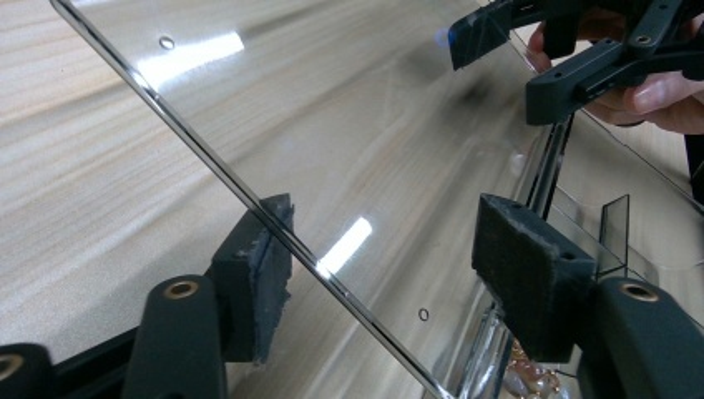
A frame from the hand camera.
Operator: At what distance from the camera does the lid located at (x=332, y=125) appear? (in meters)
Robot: around 0.178 m
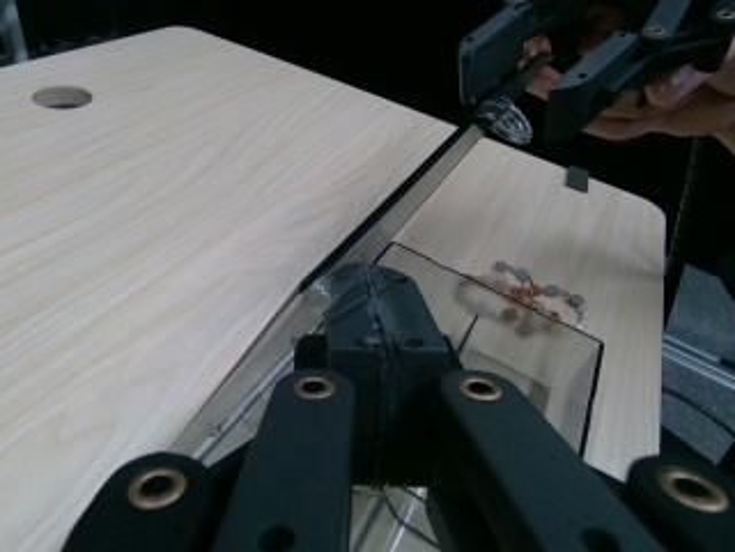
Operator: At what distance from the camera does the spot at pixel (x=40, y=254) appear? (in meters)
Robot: around 0.281 m
